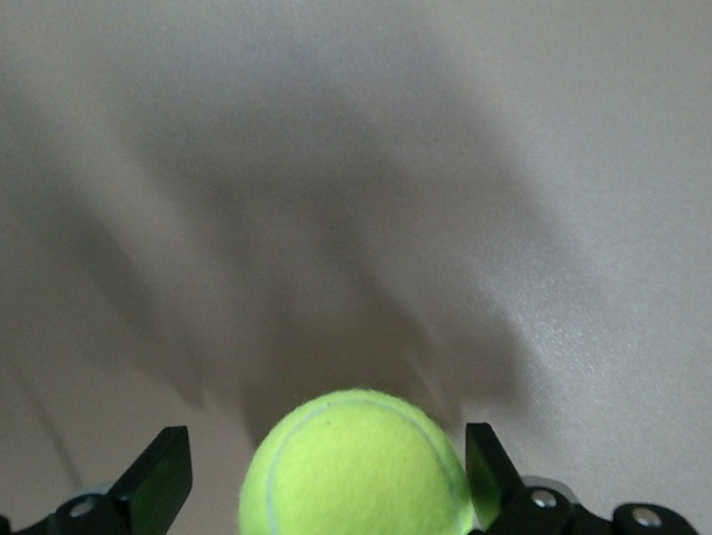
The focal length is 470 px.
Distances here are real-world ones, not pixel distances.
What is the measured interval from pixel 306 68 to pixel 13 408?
0.558 ft

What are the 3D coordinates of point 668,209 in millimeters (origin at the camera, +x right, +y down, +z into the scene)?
(96, -18, 141)

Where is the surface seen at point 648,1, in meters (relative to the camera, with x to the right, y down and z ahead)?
(0.086, -0.078, 0.137)

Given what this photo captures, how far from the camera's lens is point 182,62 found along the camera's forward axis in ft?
0.523

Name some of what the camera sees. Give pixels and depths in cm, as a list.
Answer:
- yellow-green tennis ball (357, 482): 12.7 cm

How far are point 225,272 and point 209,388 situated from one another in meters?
0.043

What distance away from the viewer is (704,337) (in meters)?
0.143

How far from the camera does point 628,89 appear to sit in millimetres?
140

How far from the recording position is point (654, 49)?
13.8 centimetres

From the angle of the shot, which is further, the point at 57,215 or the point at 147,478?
the point at 57,215

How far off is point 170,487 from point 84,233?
0.095 meters

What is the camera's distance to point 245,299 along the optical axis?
16.4 cm

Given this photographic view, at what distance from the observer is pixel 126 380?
17.4cm

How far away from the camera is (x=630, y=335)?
146 mm

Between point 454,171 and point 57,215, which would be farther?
point 57,215

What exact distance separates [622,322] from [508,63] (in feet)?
0.290

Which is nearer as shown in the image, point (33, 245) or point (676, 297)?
point (676, 297)

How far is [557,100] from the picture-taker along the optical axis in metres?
0.143
